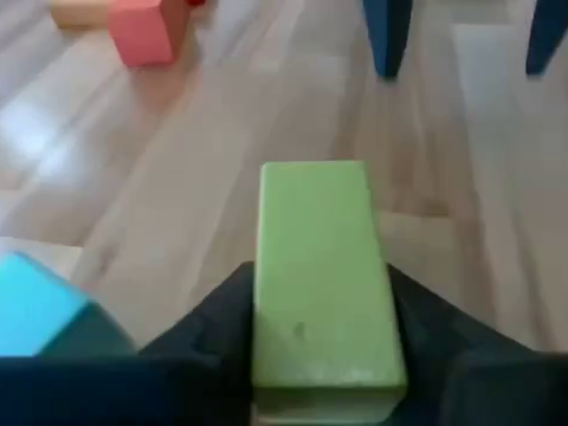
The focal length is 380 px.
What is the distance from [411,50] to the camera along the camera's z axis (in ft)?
0.664

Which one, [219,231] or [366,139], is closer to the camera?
[219,231]

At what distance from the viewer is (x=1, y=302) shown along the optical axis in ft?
0.290

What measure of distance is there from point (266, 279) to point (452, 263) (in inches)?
2.60

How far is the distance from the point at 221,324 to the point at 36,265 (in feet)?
0.194

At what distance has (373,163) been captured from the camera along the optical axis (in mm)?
150

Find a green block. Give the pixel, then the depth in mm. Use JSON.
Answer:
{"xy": [322, 275], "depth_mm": 85}

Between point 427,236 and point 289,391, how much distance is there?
0.076 meters

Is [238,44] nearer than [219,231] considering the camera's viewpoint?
No

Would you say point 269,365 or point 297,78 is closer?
point 269,365

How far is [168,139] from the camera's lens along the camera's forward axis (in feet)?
0.559

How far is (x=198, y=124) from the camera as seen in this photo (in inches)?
6.90

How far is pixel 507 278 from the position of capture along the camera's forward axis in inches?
4.51

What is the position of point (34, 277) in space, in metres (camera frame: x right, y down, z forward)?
(-0.061, 0.016, 0.093)

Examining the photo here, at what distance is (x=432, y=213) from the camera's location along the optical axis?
132mm

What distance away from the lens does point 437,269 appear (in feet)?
0.389

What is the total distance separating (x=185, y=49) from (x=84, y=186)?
11.2 centimetres

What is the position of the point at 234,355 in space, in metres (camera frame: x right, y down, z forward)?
(-0.008, 0.024, 0.065)
